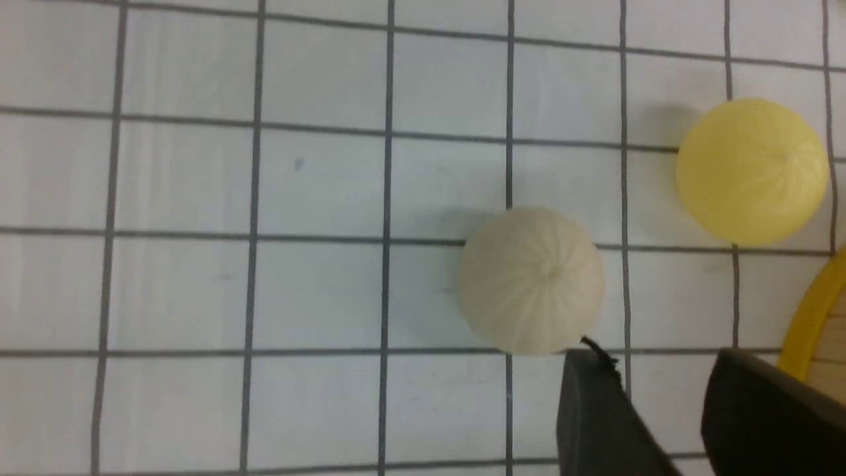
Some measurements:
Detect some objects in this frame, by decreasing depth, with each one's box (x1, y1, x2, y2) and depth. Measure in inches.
1. yellow-rimmed round container: [778, 248, 846, 404], 9.2 in
2. yellow round object: [676, 99, 829, 246], 8.5 in
3. beige round object: [456, 208, 604, 354], 8.0 in

